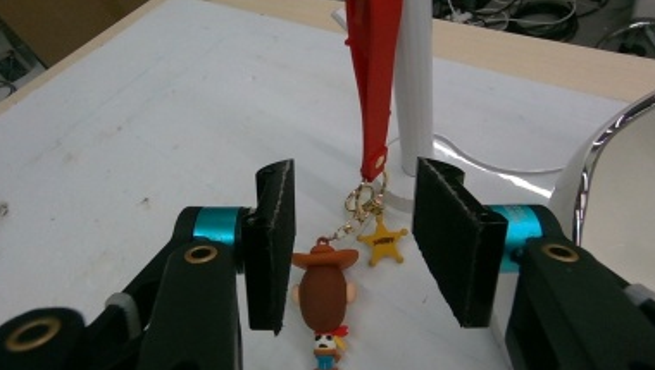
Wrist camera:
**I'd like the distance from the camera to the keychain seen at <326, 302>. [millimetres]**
about 197 millimetres

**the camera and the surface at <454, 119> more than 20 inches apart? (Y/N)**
N

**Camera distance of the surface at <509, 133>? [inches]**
about 10.3 inches

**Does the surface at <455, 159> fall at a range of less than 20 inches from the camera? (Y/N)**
Y

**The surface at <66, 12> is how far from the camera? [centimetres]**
about 147.4 centimetres

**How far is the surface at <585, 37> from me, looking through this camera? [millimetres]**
about 1191 millimetres

